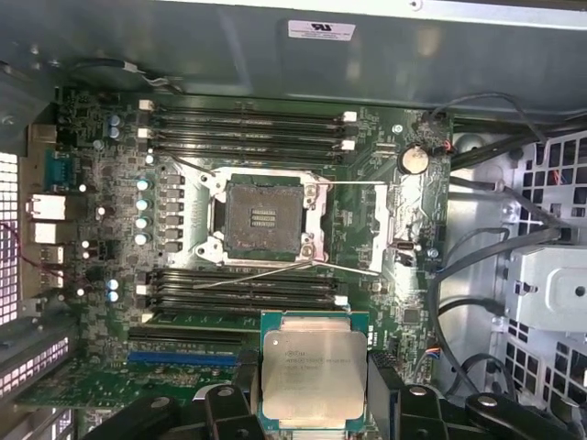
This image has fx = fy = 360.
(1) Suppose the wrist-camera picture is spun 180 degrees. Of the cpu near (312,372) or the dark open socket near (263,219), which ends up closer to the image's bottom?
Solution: the dark open socket
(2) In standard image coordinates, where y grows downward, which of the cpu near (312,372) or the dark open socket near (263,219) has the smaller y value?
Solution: the dark open socket
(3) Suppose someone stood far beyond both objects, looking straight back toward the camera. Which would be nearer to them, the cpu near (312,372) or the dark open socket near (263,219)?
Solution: the dark open socket
